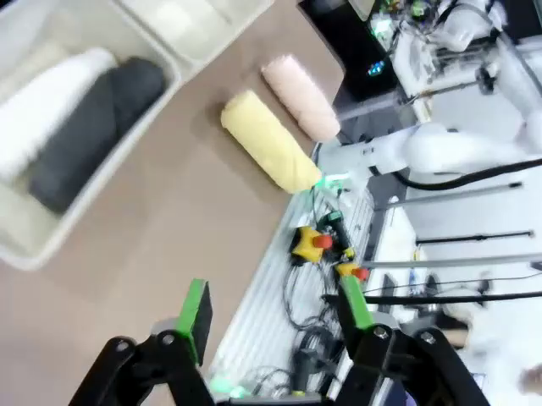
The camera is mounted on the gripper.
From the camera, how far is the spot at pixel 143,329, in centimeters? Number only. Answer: 39.2
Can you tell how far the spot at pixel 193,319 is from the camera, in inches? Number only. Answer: 4.4
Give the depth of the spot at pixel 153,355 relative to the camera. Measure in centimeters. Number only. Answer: 9.1
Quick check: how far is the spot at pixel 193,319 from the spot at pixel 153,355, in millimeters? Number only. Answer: 24
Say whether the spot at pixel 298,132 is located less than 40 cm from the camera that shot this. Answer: No.
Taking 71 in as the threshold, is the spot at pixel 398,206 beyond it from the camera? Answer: No.
